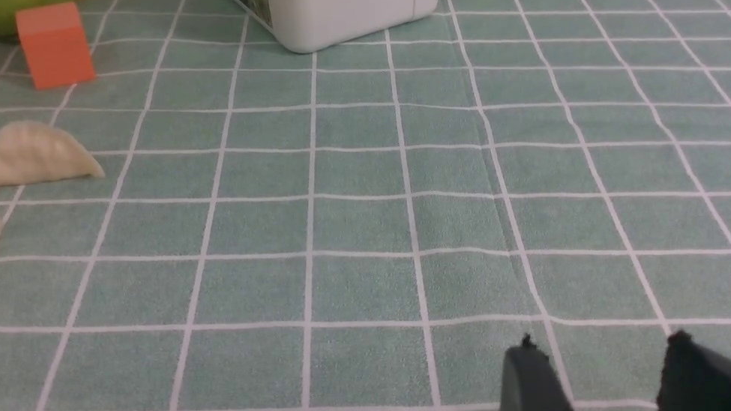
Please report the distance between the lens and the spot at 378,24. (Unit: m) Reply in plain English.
It's about 0.453 metres away.
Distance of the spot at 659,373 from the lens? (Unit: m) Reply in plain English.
0.259 metres.
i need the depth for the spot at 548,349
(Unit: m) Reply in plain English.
About 0.267 metres from the camera.
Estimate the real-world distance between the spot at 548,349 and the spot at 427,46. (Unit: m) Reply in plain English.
They're about 0.245 metres apart.
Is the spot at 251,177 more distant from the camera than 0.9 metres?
No.
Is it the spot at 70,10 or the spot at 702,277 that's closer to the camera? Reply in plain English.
The nearer one is the spot at 702,277.
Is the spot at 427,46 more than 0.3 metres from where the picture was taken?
Yes.
